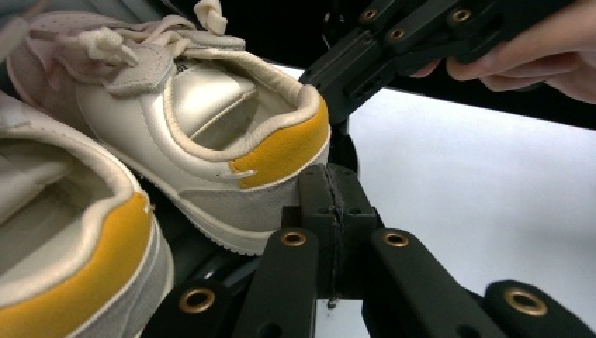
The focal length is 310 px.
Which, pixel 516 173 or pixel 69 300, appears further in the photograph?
pixel 516 173

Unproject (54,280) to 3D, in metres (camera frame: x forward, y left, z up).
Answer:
(0.064, 0.051, -0.024)

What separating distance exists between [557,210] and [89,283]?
0.353 m

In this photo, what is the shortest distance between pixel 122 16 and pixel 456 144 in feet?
1.113

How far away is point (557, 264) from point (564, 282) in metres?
0.015

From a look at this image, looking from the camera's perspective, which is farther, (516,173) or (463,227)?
(516,173)

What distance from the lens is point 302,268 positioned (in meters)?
0.060

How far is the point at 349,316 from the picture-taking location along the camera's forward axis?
0.727 feet

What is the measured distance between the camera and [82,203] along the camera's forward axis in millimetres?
119

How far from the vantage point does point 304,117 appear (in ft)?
0.373

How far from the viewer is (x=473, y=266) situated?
0.243m

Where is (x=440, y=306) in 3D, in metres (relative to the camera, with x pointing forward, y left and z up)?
(0.051, -0.024, -0.023)

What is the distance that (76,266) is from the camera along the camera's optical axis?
2.61 inches

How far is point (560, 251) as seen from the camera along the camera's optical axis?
9.77 inches

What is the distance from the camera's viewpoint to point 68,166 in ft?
0.329

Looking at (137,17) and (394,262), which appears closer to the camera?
(394,262)

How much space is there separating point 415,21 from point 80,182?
0.447 ft

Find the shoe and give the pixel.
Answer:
(212, 134)
